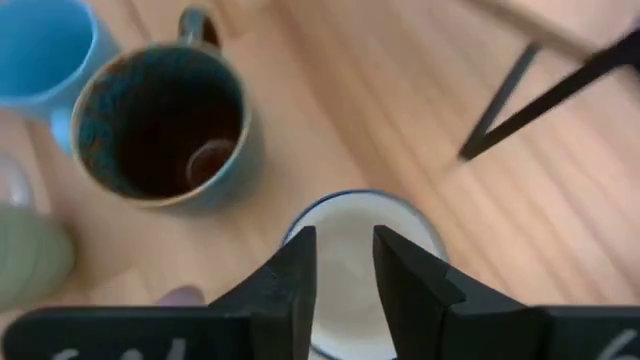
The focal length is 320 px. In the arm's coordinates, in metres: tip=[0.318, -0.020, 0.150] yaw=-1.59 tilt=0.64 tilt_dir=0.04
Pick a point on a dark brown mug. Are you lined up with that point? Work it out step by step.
Dark brown mug: at (161, 124)
Spot straight below the gripper: (342, 249)
Gap right in the picture ~ -0.126 m
Gap up in the picture ~ 0.091 m
Picture right, in the arm's axes = (cos(yaw), sin(yaw)) = (cos(-1.59), sin(-1.59)) = (-0.019, -1.000)
Picture up, in the arm's axes = (-sin(yaw), cos(yaw)) = (1.000, -0.019)
Move = gap right * picture right + gap up * picture up = -0.126 * (-0.019, -1.000) + 0.091 * (1.000, -0.019) = (0.093, 0.124) m
New position = tip + move = (0.318, -0.020) + (0.093, 0.124) = (0.411, 0.104) m
Distance to move = sqrt(0.093**2 + 0.124**2) = 0.155 m
Lined up (within 0.02 m)? 0.155 >= 0.02, so no
